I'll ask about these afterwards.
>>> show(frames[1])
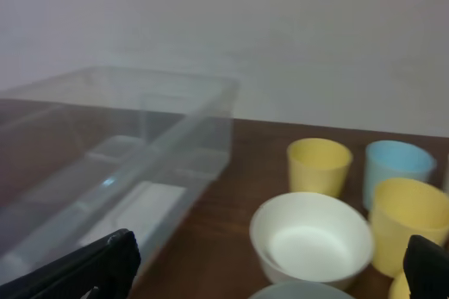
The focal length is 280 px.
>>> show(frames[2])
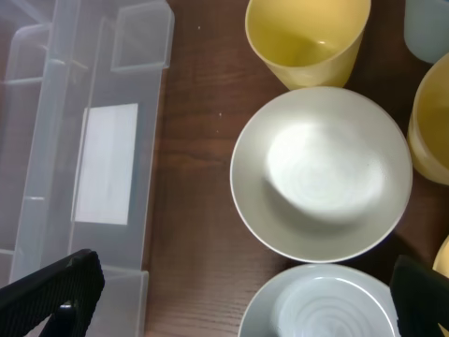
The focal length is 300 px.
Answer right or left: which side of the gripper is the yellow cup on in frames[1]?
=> right
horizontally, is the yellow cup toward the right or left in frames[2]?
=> right
